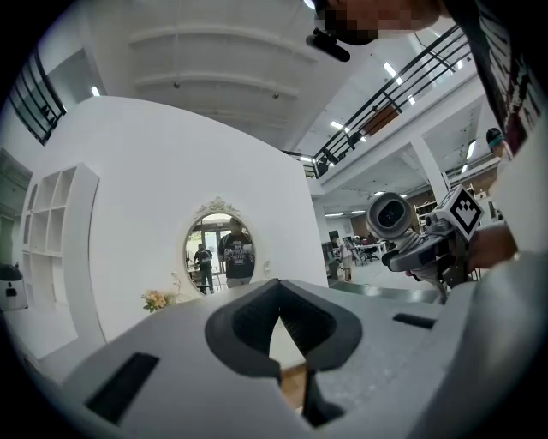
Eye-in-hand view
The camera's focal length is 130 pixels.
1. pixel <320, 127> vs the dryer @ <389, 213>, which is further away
Farther: pixel <320, 127>
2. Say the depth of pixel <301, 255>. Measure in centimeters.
I'd say 96.7 centimeters.
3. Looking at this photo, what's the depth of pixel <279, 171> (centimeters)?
Close to 110.1 centimeters.
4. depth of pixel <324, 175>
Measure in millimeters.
Looks like 3358 millimeters.
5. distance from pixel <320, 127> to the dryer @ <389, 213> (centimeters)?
The distance is about 603.3 centimeters.
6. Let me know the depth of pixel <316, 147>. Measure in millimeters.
I'd estimate 5255 millimeters.
